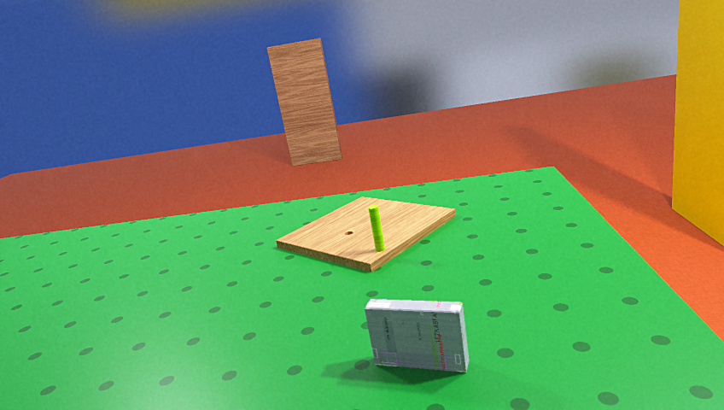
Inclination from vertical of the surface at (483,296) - 90°
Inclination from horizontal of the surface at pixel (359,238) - 0°
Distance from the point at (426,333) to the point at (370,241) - 0.231m
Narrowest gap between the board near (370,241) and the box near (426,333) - 0.142m
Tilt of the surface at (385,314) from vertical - 0°
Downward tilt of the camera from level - 19°
